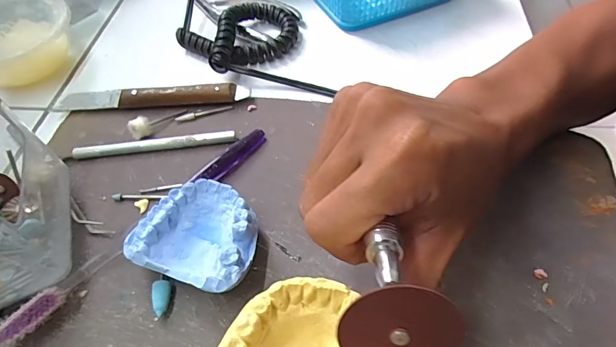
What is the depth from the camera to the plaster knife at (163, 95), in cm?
30.8
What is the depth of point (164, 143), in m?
0.28
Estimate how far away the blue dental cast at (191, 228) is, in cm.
22.7
